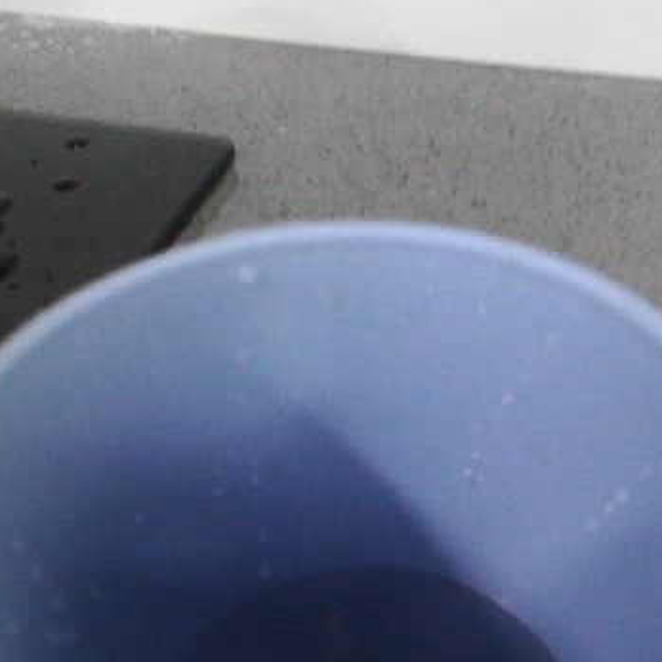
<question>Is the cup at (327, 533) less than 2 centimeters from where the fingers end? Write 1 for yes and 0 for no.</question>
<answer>0</answer>
